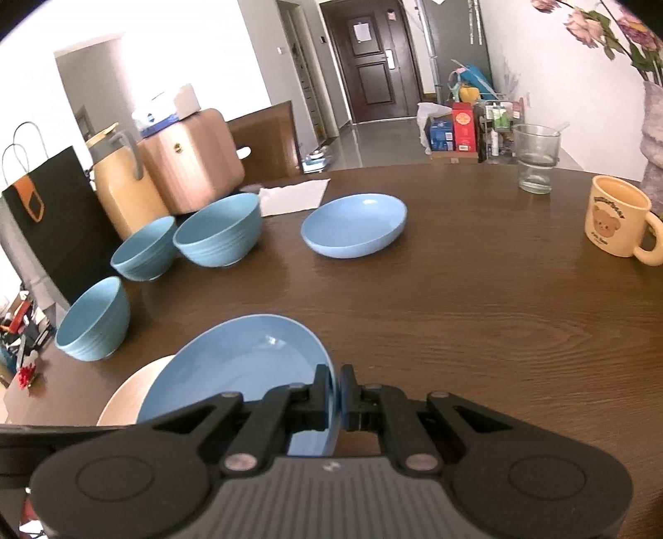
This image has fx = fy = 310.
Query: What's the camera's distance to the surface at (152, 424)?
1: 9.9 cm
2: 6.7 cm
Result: 2
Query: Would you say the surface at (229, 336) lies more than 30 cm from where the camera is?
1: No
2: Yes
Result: 1
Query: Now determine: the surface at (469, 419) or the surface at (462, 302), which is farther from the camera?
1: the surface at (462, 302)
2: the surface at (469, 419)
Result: 1
